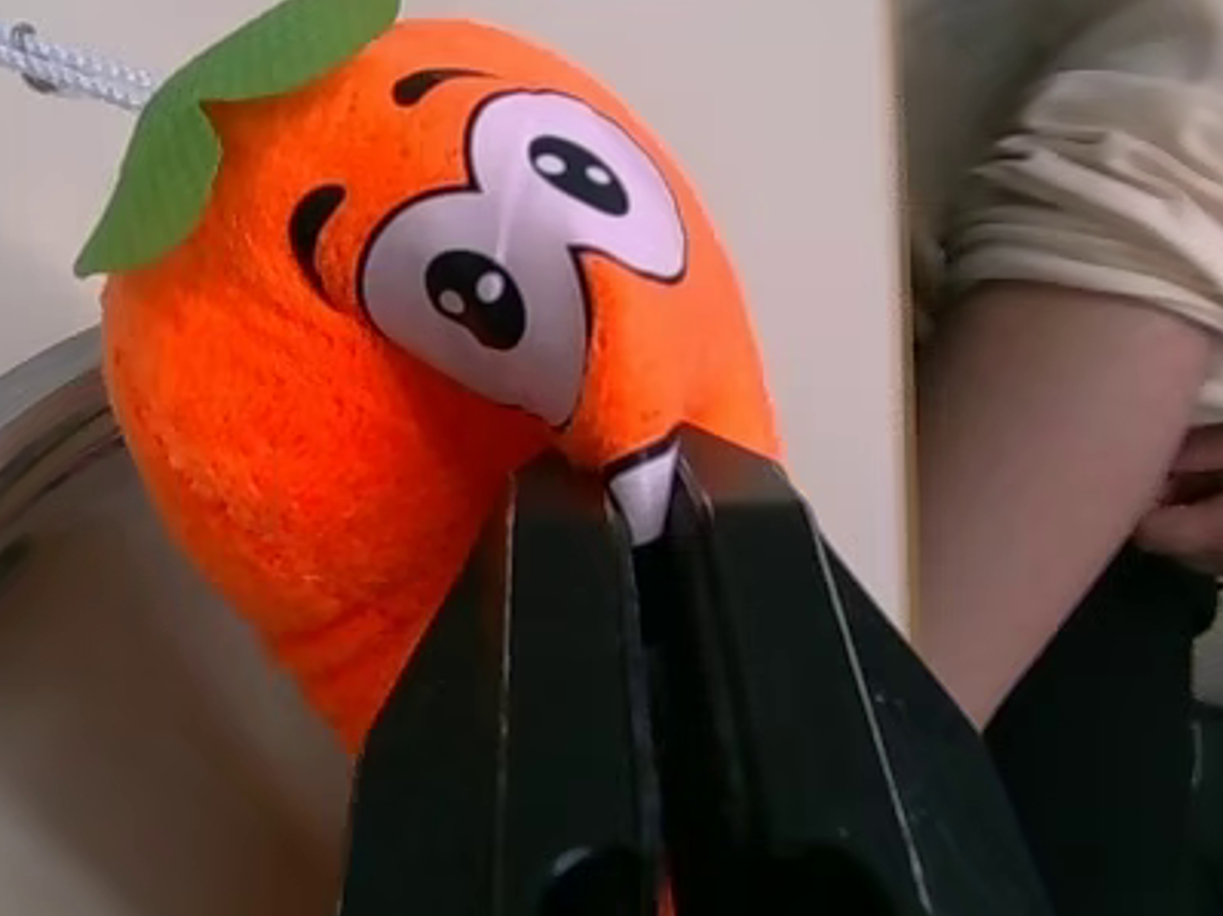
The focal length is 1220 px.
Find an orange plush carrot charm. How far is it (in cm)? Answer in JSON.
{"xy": [433, 271], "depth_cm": 9.2}
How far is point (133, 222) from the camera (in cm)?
10.2
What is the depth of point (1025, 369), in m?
0.367
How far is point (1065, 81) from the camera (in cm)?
38.9
